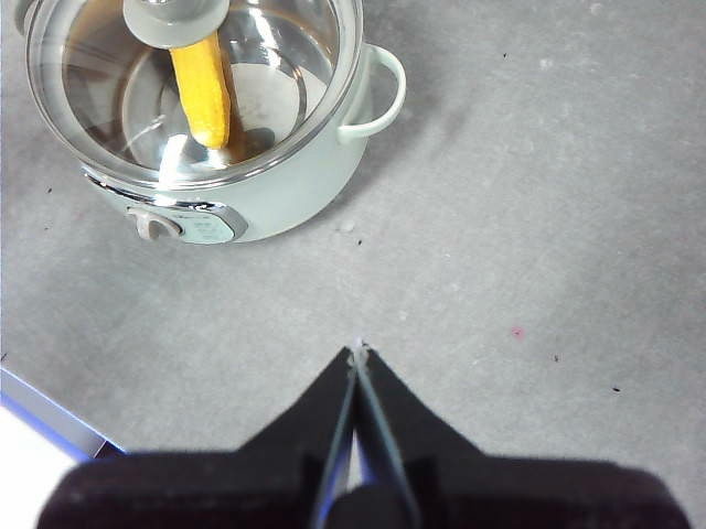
At what distance from the camera does the point at (73, 382) appear? Tell me briefly.

432mm or so.

Ranking the point at (421, 268) and the yellow corn at (204, 95) by distance from the camera, which comes out farther? Tell me briefly.

Looks like the point at (421, 268).

depth from camera for the point at (85, 334)
Answer in a sentence.

It's roughly 442mm from the lens.

How far are the pot at (254, 193) and the yellow corn at (204, 95) from each other? Tell me briefly.

Straight line: 82mm.

Compute the norm of the vector from the point at (421, 268) to the point at (73, 382). Answer in a sentence.

The distance is about 320mm.

Which is the far one, the point at (63, 39) or the point at (500, 83)? Answer in a sentence.

It would be the point at (500, 83).

